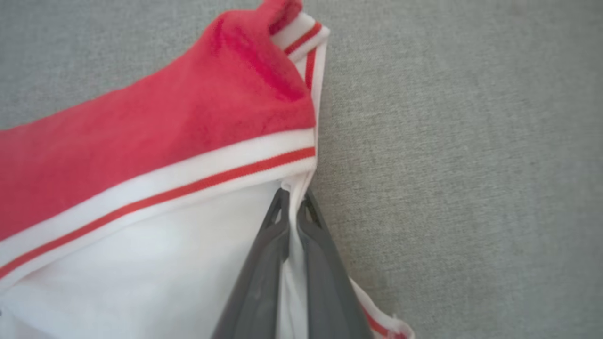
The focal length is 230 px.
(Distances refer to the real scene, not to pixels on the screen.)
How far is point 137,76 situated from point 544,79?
0.721ft

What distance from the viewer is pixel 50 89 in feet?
0.413

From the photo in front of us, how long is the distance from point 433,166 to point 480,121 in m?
0.035

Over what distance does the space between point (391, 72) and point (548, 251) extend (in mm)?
116

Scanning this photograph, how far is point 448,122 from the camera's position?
11.3cm

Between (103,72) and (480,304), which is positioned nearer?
(480,304)

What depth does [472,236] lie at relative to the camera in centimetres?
10.7

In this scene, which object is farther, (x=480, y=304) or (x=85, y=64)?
(x=85, y=64)

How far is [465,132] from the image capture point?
112 millimetres

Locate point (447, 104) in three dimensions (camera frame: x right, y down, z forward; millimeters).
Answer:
(73, -42, 115)

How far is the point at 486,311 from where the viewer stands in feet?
0.341

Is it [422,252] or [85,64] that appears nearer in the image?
[422,252]

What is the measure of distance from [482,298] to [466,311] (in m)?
0.010

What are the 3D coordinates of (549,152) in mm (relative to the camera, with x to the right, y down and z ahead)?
(124, -17, 111)

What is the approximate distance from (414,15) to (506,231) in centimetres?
12.2

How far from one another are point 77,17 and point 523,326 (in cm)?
30.2

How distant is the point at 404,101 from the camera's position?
11.5 cm

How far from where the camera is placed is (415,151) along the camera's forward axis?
112mm

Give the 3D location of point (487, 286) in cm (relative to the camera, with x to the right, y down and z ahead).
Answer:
(8.6, 4.6, 10.5)

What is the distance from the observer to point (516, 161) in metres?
0.110

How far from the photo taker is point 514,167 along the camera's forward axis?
0.361 feet
